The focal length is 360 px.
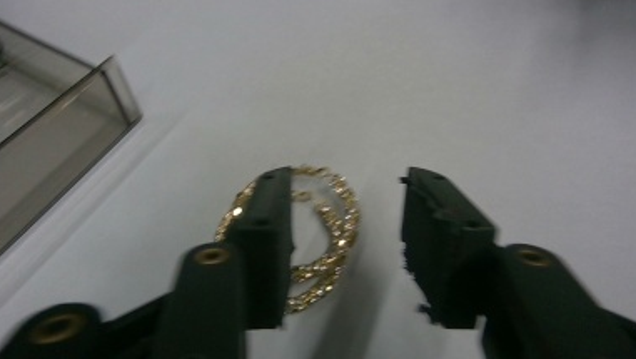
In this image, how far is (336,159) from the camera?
143 millimetres

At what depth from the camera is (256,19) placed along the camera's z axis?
189 mm

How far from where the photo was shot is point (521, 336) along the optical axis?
5.7cm

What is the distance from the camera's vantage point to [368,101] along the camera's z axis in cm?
16.2

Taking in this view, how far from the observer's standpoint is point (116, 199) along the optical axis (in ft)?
0.416

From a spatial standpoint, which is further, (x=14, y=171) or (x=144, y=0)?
(x=144, y=0)

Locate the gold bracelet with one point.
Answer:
[324,231]

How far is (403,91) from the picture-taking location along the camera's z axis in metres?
0.167

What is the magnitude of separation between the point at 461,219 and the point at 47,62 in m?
0.155

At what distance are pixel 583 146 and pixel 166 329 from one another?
6.92 inches

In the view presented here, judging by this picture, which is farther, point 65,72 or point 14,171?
point 65,72

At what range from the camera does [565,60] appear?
0.187 metres

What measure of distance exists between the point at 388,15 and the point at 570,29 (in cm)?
10.2

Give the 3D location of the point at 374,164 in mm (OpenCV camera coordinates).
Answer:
(22, -6, 143)

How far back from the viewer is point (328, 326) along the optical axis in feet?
0.358

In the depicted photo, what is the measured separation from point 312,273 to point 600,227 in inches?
4.30

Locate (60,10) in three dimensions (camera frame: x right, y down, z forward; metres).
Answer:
(-0.130, -0.085, 0.182)

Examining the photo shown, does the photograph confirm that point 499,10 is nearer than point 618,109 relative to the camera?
No
